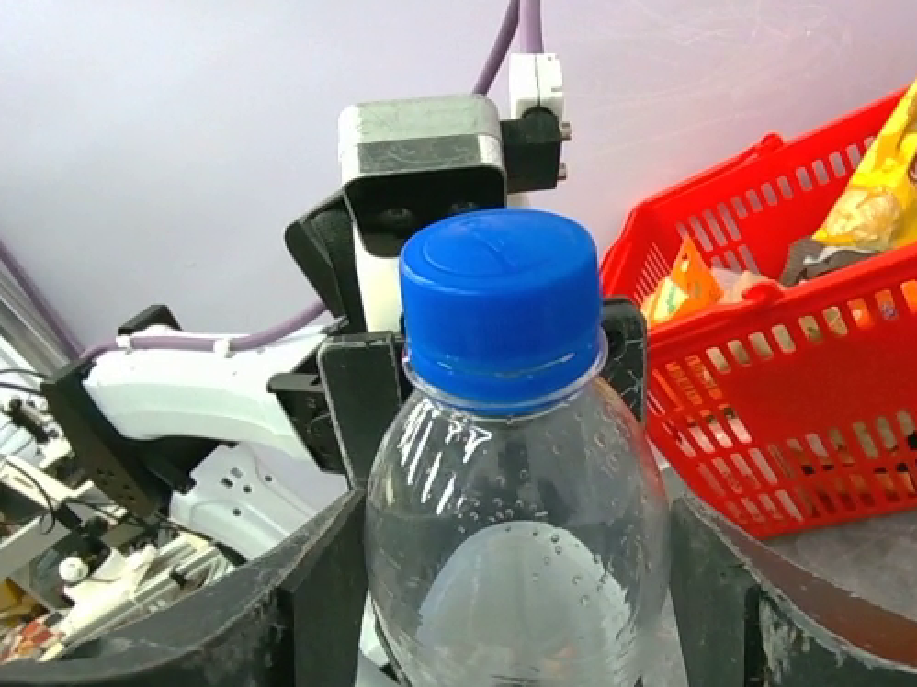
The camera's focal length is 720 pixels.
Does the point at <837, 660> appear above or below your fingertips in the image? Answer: below
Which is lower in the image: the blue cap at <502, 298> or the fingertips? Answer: the fingertips
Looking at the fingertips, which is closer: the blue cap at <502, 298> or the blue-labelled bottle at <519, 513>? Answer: the blue-labelled bottle
